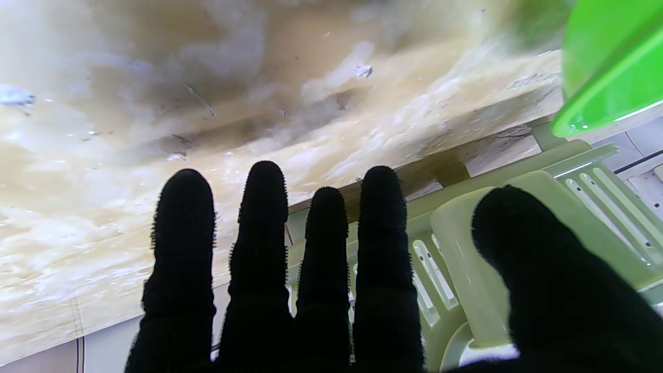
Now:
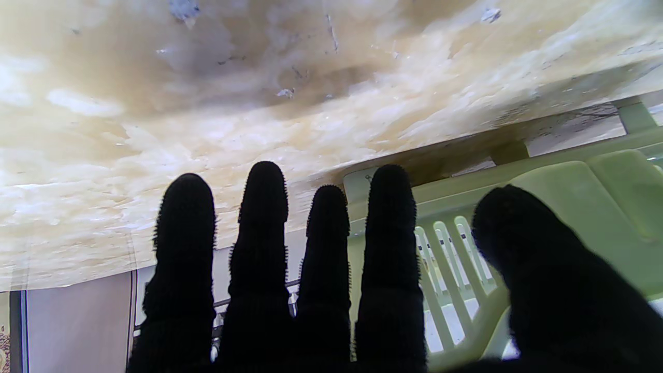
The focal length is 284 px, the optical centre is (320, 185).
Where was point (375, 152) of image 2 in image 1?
[307, 193]
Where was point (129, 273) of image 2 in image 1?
[75, 341]
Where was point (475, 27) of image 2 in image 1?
[354, 82]
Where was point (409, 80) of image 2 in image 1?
[309, 130]
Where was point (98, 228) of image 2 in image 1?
[13, 306]
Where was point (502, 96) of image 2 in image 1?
[413, 133]
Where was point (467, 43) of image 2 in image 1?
[353, 95]
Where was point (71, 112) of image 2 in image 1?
out of view
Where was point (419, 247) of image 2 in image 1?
hidden
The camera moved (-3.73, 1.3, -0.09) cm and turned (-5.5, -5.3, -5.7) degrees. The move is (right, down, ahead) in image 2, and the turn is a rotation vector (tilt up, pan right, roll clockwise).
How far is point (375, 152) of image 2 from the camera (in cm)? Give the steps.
Match in image 1: (307, 193)
Lens distortion: small
Corrected for the turn = (307, 193) rotated by (5.5, 5.3, 5.7) degrees = (334, 166)
Disparity in x = 334 − 375 = -41 px
Pixels from centre = 334 − 320 = 14 px
Depth = (focal length × move right − pixels from centre × move ahead) ÷ disparity = (284 × (-3.73) − 14 × (-0.09)) ÷ (-41) = (-1059.32 − (-1.26)) ÷ (-41) = -1058.06 ÷ (-41) = 25.8 cm
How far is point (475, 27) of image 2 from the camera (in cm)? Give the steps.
Match in image 1: (354, 82)
Lens distortion: small
Corrected for the turn = (354, 82) rotated by (5.5, 5.3, 5.7) degrees = (395, 53)
Disparity in x = 395 − 475 = -80 px
Pixels from centre = 395 − 320 = 75 px
Depth = (focal length × move right − pixels from centre × move ahead) ÷ disparity = (284 × (-3.73) − 75 × (-0.09)) ÷ (-80) = (-1059.32 − (-6.75)) ÷ (-80) = -1052.57 ÷ (-80) = 13.2 cm
